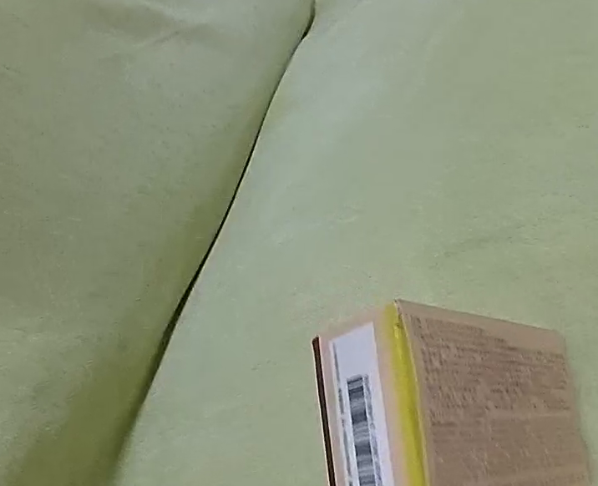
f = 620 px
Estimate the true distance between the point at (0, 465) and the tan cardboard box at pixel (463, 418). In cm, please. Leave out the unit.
34.6
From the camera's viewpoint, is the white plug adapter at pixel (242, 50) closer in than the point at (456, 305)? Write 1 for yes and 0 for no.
Not in frame
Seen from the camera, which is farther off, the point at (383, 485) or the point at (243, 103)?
point at (243, 103)
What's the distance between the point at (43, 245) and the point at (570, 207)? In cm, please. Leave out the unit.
37.9
